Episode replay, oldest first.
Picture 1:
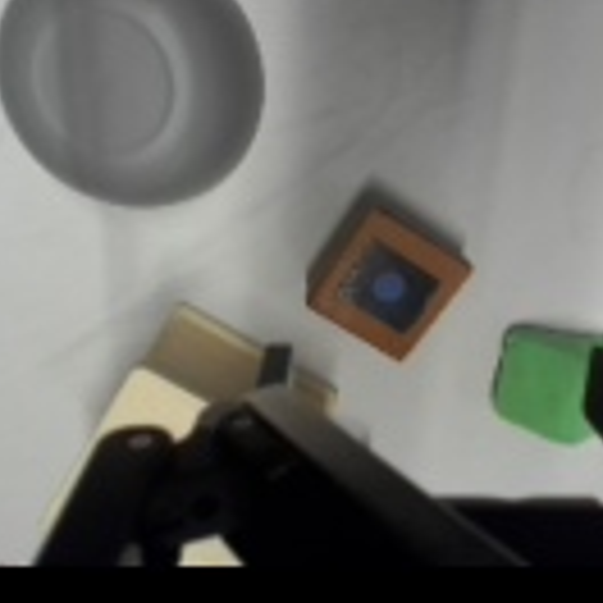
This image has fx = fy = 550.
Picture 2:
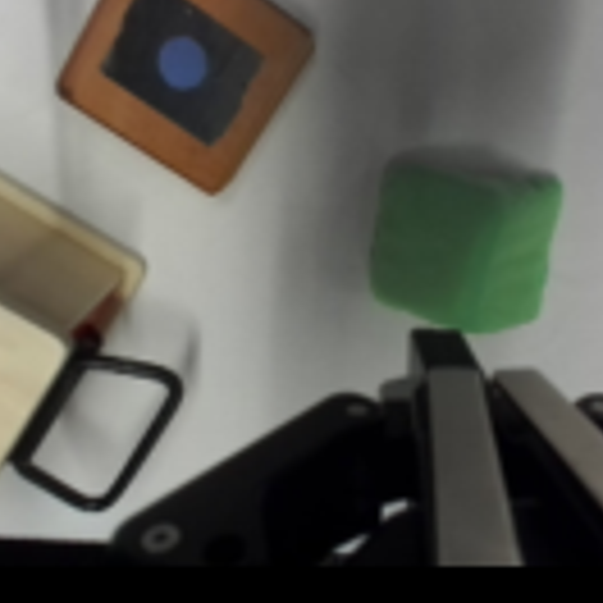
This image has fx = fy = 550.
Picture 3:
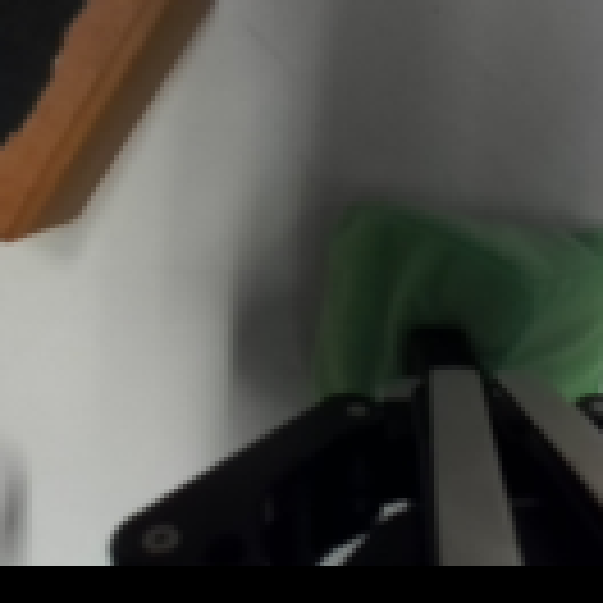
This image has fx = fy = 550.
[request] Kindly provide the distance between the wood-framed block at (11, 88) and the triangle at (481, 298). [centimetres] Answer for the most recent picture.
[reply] 12.8 cm
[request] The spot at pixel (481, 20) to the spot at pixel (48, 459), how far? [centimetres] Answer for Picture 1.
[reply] 50.2 cm
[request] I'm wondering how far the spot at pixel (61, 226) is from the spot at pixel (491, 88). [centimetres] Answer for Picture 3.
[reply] 14.6 cm
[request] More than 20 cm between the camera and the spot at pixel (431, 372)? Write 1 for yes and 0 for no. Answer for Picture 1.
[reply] 1
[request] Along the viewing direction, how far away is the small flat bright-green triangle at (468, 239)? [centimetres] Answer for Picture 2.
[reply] 27.2 cm
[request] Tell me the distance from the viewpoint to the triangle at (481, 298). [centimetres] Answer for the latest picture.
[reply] 14.0 cm
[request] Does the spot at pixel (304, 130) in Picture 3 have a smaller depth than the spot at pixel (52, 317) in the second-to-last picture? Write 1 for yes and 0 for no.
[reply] 1
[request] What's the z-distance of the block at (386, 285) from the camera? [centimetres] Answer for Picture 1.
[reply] 39.5 cm
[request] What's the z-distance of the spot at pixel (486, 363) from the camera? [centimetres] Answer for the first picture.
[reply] 45.5 cm
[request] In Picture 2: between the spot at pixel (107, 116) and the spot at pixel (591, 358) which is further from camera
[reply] the spot at pixel (591, 358)
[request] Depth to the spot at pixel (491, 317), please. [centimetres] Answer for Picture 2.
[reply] 28.7 cm
